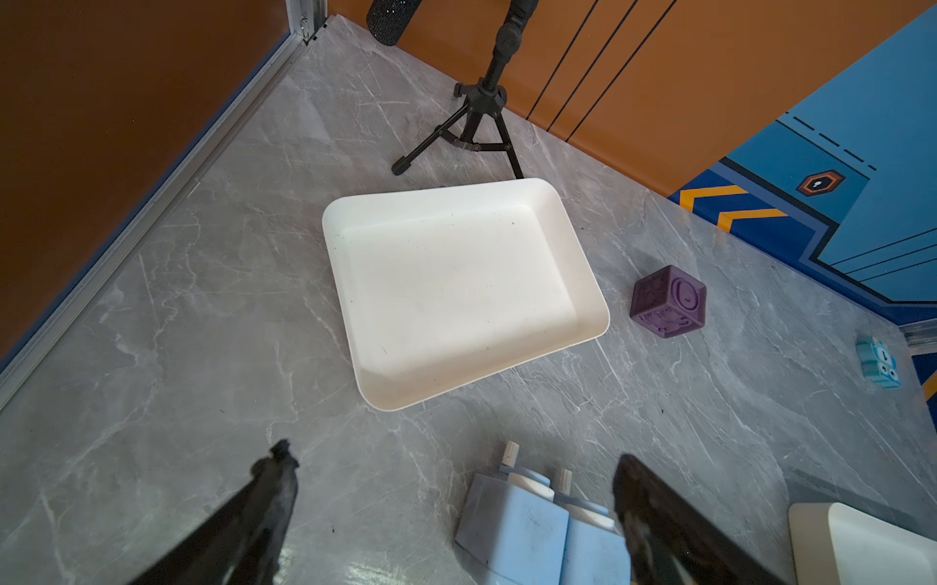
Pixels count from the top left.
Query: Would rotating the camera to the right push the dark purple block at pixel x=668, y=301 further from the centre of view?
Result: no
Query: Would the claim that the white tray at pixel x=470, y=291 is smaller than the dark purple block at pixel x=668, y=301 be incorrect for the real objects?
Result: yes
